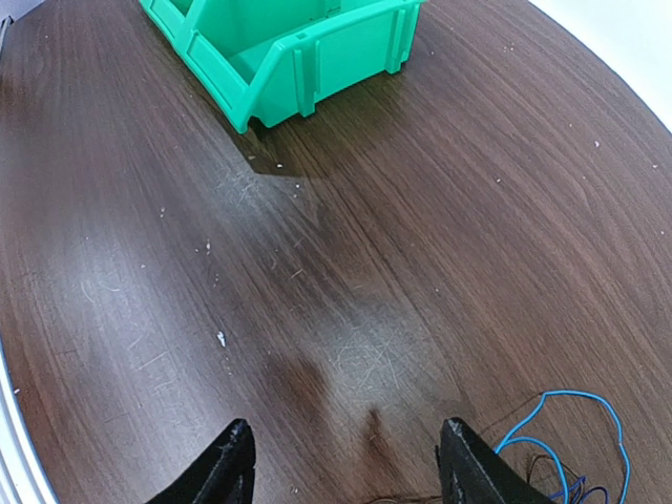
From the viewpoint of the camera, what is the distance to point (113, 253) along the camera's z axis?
0.219 metres

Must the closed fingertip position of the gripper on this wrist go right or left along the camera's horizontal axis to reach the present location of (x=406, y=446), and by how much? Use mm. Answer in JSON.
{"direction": "right", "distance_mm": 36}

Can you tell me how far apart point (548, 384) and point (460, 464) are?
0.536ft

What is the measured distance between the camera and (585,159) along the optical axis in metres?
0.262

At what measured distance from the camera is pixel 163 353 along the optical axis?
0.197 metres

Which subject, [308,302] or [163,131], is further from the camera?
[163,131]

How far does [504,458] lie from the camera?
0.585ft

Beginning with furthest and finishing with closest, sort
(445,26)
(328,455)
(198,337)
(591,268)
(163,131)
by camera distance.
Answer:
(445,26) > (163,131) > (591,268) > (198,337) > (328,455)

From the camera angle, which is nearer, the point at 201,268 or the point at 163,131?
the point at 201,268

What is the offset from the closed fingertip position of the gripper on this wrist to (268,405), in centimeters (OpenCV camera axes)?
(-4.4, 3.5, 9.7)

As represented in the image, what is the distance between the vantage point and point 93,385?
0.186 m

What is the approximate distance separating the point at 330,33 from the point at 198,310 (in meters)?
0.192

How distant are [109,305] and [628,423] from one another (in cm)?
38.2

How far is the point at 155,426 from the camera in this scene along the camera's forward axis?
18.0 centimetres

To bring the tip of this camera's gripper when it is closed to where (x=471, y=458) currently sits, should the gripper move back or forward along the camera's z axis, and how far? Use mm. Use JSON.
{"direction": "back", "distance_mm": 24}

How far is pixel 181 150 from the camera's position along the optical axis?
25.1 centimetres

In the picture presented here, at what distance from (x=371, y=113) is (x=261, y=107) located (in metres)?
0.087

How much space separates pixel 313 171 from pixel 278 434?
0.565 ft

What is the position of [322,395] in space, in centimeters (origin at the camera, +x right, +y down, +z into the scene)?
(-1.0, 8.3, 19.3)

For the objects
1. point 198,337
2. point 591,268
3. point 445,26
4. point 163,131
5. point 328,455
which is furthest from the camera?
point 445,26

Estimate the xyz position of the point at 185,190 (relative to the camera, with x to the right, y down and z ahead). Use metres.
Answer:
(-0.112, -0.043, 0.238)

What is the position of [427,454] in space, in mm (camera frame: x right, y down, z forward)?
(51, 119, 181)

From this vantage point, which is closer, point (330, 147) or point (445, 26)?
point (330, 147)

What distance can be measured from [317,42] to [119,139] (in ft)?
0.620

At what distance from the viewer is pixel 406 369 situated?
0.653ft

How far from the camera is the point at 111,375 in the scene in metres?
0.189

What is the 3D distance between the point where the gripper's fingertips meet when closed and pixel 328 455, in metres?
0.108
